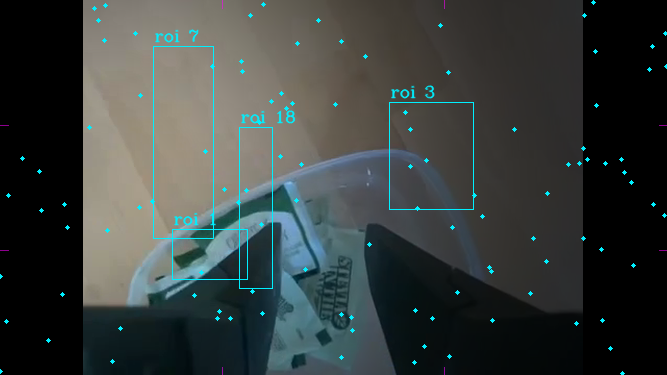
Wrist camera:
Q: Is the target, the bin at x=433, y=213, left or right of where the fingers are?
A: right
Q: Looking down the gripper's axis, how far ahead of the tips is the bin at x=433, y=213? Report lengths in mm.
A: 84mm
